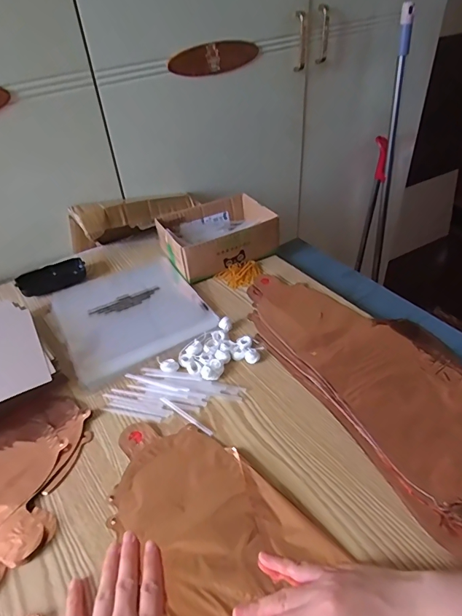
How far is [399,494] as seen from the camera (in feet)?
1.314

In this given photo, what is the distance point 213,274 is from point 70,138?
0.335m

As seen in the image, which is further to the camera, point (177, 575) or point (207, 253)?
point (207, 253)

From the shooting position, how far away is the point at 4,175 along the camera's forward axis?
25.94 inches

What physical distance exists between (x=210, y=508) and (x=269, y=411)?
0.424 ft

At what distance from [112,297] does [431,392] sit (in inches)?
18.74

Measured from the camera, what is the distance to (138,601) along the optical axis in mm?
330

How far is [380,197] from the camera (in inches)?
46.50

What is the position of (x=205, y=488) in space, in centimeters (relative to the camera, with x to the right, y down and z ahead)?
(-2.6, 18.3, 41.3)

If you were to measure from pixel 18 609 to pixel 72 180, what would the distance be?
621mm

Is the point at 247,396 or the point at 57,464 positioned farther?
the point at 247,396

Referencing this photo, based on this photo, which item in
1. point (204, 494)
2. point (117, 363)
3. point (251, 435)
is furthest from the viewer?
point (117, 363)

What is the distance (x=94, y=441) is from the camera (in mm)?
464

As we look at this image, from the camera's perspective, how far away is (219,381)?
1.699 feet

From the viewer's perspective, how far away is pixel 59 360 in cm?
55.8

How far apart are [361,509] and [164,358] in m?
0.299

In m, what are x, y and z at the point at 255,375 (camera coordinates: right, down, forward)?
(0.031, 0.087, 0.526)

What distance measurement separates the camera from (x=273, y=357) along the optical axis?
0.544 meters

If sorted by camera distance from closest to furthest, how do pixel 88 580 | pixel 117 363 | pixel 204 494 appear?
pixel 88 580
pixel 204 494
pixel 117 363

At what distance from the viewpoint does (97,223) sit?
28.63 inches

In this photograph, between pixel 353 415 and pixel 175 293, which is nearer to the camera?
pixel 353 415

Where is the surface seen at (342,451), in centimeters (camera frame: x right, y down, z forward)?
(11.9, 15.4, 43.8)

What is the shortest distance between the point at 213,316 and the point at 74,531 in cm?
32.1
